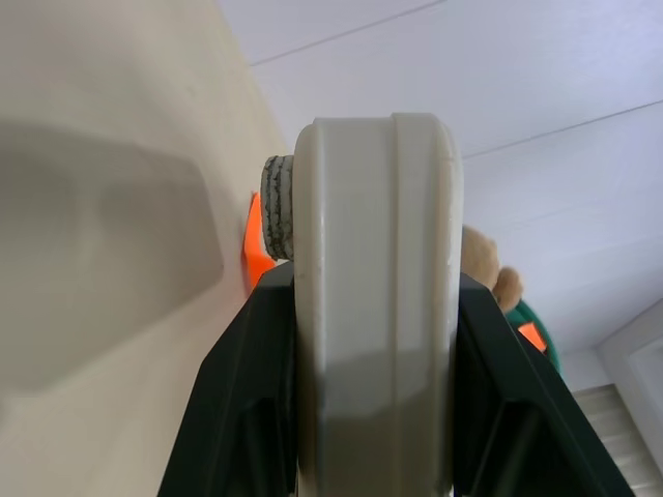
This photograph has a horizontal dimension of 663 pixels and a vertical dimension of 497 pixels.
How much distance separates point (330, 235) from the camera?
6.6cm

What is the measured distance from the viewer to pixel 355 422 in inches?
2.57

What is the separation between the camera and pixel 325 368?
6.5cm

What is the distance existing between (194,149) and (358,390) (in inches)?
8.30

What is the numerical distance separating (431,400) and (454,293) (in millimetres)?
17

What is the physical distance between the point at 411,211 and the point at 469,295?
2.1 centimetres

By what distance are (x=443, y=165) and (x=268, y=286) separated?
0.039 m

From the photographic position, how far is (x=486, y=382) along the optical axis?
5.8cm

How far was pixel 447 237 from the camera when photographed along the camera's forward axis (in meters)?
0.065

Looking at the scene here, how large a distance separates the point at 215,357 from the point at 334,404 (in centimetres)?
2.0

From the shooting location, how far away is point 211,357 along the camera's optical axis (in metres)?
0.063

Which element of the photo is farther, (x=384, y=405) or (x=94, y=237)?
(x=94, y=237)

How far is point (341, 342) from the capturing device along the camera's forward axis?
0.065 meters

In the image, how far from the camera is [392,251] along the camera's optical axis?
0.066m

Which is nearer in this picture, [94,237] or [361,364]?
[361,364]

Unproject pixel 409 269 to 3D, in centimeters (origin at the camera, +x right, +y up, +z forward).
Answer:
(1.2, -0.3, 6.5)

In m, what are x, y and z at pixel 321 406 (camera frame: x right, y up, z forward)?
(-0.002, -0.025, 0.065)

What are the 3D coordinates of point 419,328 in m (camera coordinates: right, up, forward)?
(0.014, -0.012, 0.065)

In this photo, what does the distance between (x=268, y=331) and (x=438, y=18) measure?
1.653 feet

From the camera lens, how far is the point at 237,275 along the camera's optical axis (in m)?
0.261

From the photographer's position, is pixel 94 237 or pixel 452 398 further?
pixel 94 237
